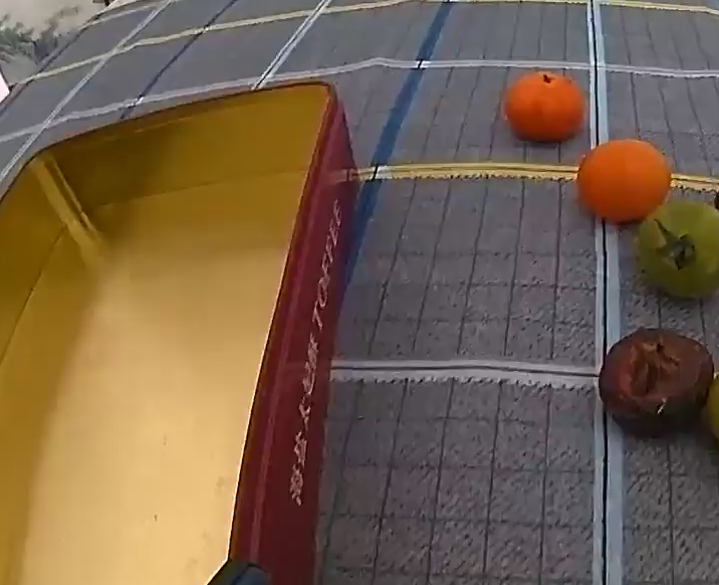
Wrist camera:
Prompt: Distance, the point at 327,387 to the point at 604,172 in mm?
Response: 131 mm

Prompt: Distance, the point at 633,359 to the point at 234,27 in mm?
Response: 423 mm

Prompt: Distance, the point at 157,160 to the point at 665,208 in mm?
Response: 237 mm

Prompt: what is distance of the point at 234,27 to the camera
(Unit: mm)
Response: 466 mm

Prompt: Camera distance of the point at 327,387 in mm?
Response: 210 mm

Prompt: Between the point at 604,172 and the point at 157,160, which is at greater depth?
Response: the point at 157,160

